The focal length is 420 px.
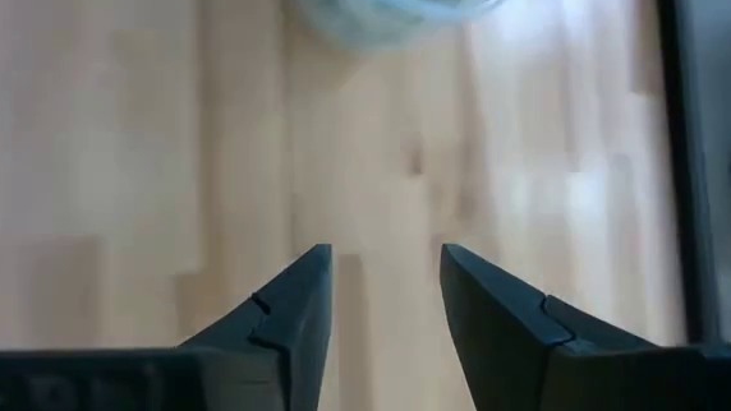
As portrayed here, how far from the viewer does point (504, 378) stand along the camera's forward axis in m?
0.074

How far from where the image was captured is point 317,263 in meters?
0.093

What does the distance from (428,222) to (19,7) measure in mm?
228

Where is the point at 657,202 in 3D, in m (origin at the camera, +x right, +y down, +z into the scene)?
(0.257, -0.003, 0.369)

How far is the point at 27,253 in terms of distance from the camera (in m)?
0.169

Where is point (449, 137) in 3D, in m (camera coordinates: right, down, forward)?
(0.054, -0.044, 0.271)

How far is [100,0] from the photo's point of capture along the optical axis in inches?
7.26

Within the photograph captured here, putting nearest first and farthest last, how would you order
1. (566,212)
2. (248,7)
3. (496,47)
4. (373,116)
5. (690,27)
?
(248,7) → (373,116) → (496,47) → (566,212) → (690,27)

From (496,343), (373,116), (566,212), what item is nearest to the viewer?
(496,343)

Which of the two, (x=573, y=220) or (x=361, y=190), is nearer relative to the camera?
(x=361, y=190)

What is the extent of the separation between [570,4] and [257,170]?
28.8 cm

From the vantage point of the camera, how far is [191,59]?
7.94 inches

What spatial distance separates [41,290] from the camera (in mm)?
171

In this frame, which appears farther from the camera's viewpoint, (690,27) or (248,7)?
(690,27)

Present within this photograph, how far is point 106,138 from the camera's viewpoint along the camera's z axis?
0.184 meters

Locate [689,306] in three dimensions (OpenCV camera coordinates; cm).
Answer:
(28.7, 9.0, 37.4)

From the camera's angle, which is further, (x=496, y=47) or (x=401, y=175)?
(x=496, y=47)

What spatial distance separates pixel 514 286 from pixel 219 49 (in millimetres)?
189

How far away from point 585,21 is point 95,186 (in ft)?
1.211

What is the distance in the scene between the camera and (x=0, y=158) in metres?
0.166

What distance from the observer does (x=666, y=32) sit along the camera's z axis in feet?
1.244

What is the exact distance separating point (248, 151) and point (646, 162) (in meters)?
0.341

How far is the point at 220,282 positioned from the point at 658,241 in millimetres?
366
